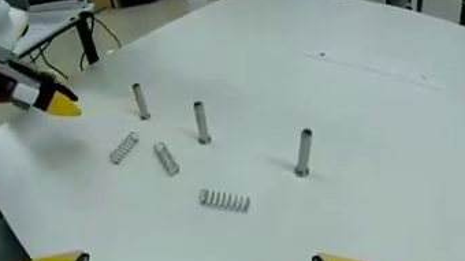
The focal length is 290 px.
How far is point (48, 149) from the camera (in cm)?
42.4
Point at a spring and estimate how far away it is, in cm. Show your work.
Position in the image: (212, 198)
Opposite edges: (198, 196), (250, 205)
Apparent size = sqrt((250 - 198)^2 + (205 - 196)^2) = 53 px
Physical size ≈ 5.5 cm
Distance from the camera = focal length * physical size / apparent size = 290 * 5.5 / 53 = 30.1 cm
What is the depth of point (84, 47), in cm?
78.7
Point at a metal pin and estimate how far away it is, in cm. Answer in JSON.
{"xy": [307, 133], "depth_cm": 27.9}
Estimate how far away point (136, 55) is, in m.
0.670
